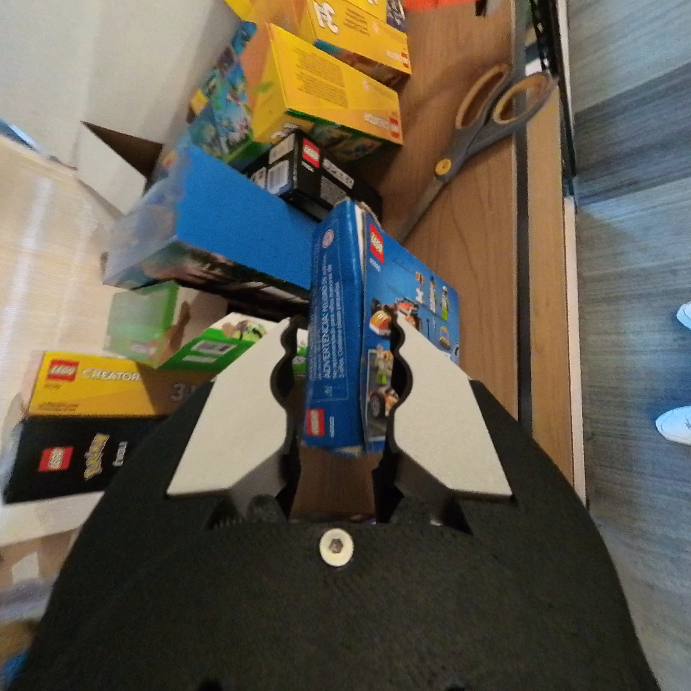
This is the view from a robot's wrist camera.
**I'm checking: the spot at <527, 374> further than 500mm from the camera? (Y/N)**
N

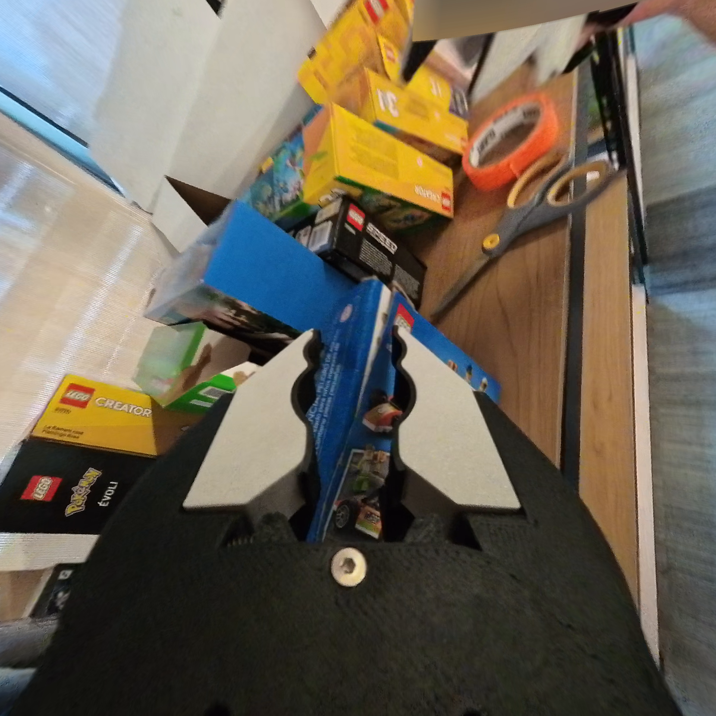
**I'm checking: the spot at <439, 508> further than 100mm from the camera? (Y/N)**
N

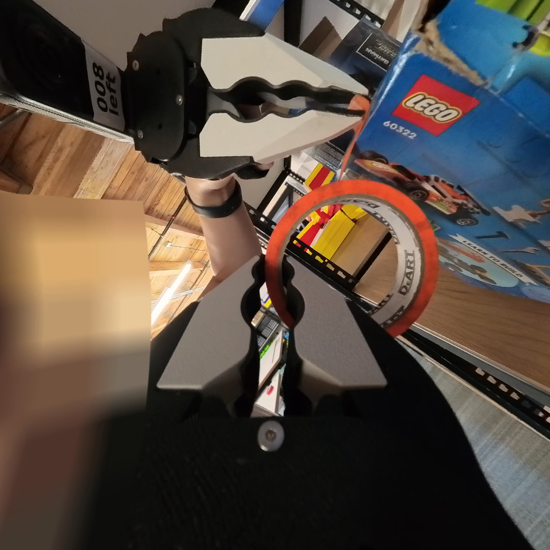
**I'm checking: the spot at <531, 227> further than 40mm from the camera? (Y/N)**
Y

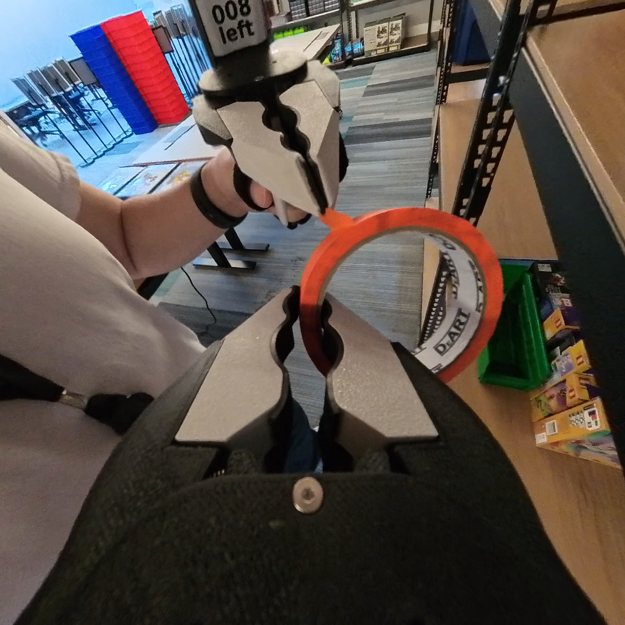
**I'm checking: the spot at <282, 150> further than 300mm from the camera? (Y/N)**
N

